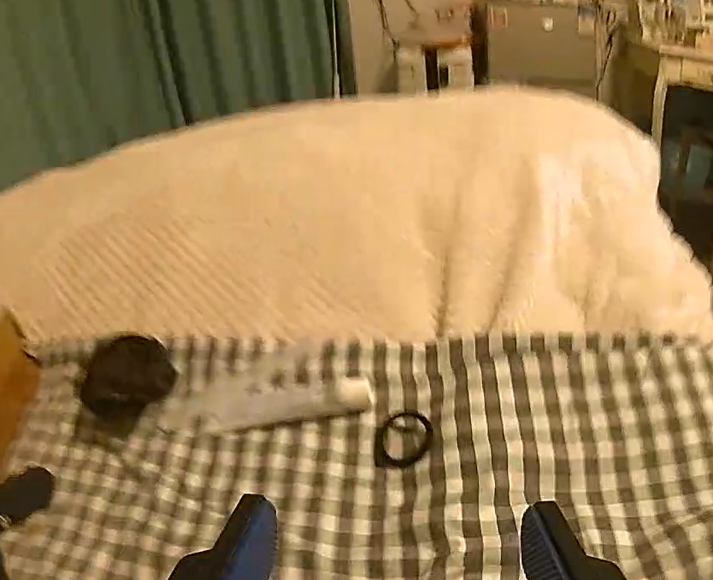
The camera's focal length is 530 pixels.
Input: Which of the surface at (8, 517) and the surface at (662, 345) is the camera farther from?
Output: surface at (662, 345)
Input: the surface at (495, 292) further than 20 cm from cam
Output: Yes
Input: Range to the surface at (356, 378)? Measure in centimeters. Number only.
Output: 33.6
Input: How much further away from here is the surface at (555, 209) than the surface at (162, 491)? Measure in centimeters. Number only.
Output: 13.7
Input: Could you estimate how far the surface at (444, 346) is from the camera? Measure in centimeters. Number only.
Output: 35.5
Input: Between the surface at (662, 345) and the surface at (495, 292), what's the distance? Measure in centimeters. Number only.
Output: 13.2
